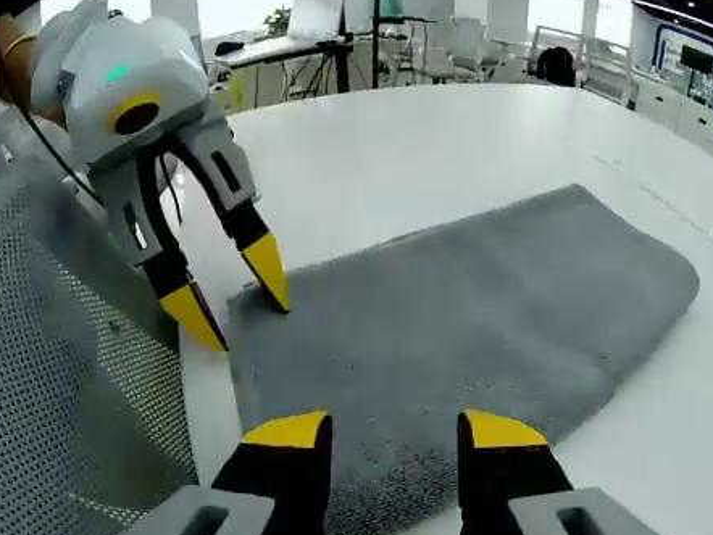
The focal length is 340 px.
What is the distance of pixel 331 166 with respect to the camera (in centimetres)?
39.5

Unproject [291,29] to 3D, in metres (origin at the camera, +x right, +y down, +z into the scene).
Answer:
(-0.209, -0.703, 0.825)

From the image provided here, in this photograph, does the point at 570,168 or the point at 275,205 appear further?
the point at 570,168

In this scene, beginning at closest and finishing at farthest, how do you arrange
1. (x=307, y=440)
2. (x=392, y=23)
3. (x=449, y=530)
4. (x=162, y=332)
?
(x=307, y=440)
(x=449, y=530)
(x=162, y=332)
(x=392, y=23)

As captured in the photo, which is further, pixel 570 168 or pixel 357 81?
pixel 357 81

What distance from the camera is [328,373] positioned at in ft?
0.598

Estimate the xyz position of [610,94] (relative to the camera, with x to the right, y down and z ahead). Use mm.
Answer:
(2032, -1425, 1939)

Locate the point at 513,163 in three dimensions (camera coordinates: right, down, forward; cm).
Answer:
(19.7, -13.2, 38.6)

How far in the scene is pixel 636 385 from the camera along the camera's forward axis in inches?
6.17

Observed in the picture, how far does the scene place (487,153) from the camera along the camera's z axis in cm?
40.7

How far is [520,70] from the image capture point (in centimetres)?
272.2

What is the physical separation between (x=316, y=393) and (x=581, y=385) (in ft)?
0.498

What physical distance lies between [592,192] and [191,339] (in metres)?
0.439

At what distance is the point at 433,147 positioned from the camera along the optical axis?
1.393ft

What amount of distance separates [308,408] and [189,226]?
0.795ft

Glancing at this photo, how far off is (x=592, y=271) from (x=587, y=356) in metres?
0.084

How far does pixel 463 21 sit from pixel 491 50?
0.502 m

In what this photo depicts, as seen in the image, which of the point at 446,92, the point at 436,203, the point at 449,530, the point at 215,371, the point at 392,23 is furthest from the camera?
the point at 392,23

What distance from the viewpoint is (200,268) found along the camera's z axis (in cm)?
27.1

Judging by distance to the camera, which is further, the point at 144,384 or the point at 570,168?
the point at 570,168

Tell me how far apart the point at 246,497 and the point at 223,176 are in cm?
16.8

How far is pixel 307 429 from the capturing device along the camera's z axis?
9.5cm

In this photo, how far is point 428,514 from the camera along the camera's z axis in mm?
127
